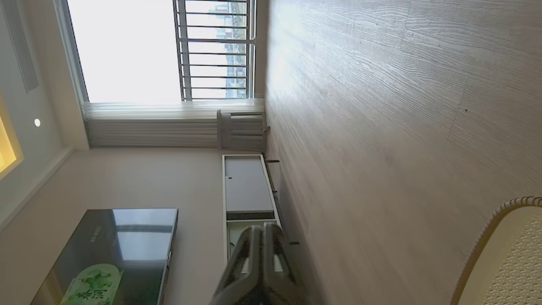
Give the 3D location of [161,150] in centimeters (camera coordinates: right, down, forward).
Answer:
(-128.9, -2.3, 390.4)

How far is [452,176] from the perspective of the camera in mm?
729

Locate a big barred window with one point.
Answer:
(131, 26)

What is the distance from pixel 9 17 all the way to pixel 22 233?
2.247 meters

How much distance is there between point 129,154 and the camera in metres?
3.852

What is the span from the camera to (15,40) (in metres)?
3.399

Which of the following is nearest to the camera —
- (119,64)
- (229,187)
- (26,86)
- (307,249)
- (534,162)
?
(534,162)

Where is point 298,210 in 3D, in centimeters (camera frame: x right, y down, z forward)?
(18.9, 39.8, 226.3)

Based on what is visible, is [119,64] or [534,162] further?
[119,64]

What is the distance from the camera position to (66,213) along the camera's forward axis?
2817 millimetres

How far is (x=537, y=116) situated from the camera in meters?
0.530

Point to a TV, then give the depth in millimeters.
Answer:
(98, 276), 2048 millimeters

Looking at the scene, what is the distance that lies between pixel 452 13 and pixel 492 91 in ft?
0.691

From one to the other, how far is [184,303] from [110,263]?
0.599 m

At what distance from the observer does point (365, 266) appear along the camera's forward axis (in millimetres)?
1190

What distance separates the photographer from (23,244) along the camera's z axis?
8.077 feet

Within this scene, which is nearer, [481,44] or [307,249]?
[481,44]

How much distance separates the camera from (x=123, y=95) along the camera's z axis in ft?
14.017

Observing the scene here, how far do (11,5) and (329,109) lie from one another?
368.7 cm
